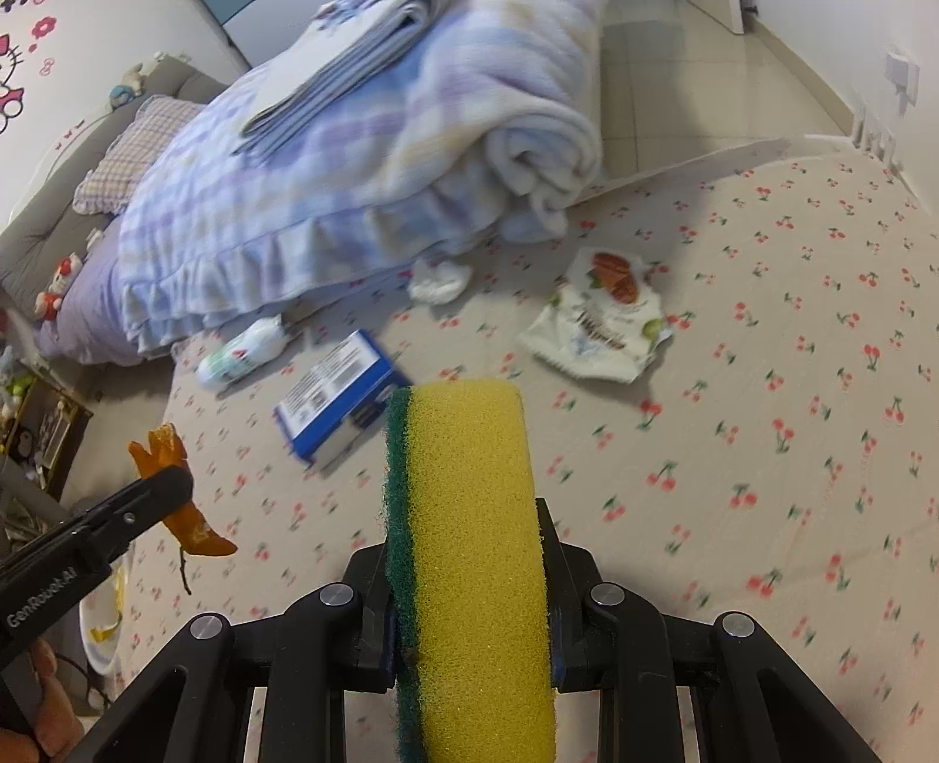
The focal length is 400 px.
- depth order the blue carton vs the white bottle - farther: white bottle
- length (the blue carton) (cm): 9
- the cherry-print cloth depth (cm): 17
